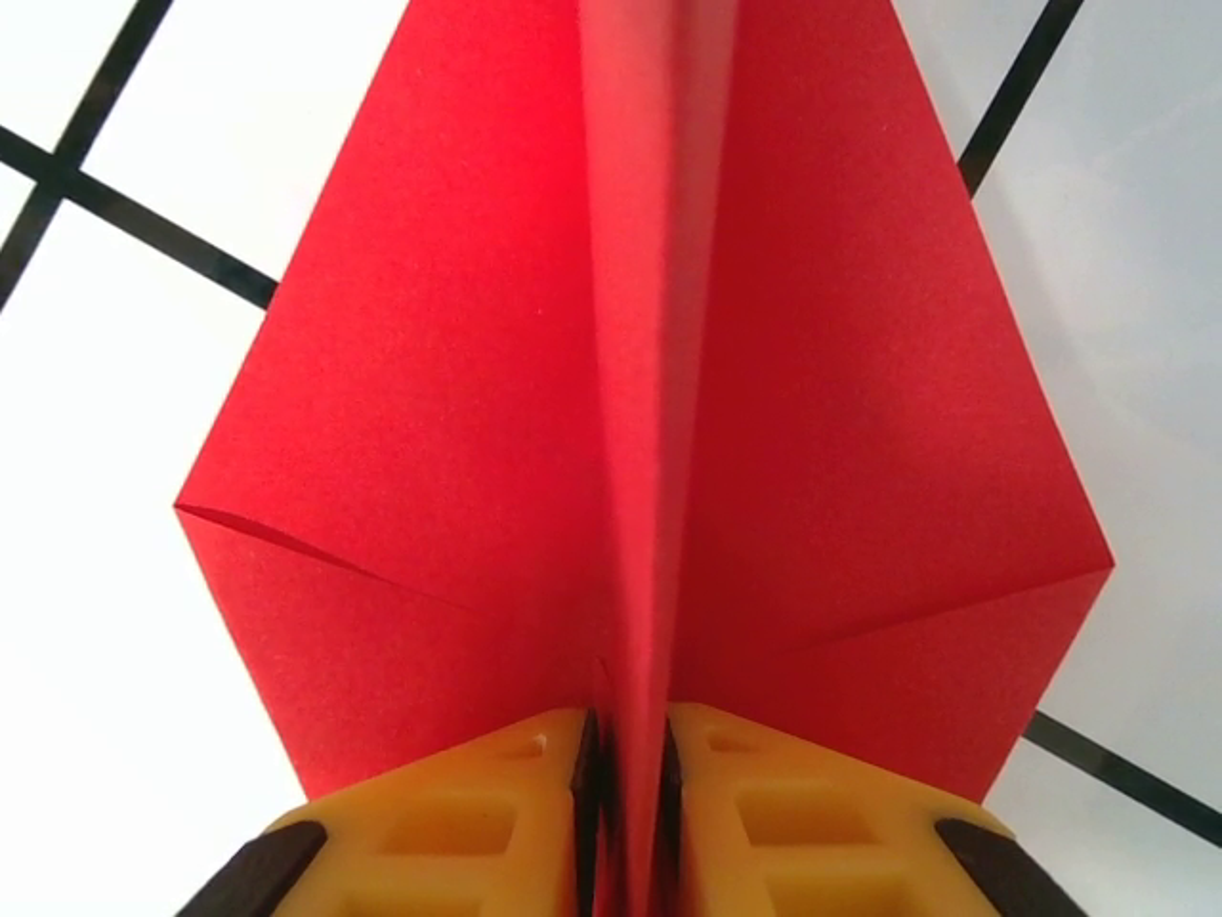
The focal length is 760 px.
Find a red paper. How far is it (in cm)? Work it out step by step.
Position in the image: (554, 256)
Opposite edges: (212, 589), (995, 279)
Apparent span = sqrt((995 - 212)^2 + (589 - 279)^2) = 842 px
Physical span: about 10.2 cm
Distance = focal length * physical span / apparent span = 760 * 10.2 / 842 = 9.2 cm
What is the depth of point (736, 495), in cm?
8.9
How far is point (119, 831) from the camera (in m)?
0.095
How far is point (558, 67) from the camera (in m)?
0.087
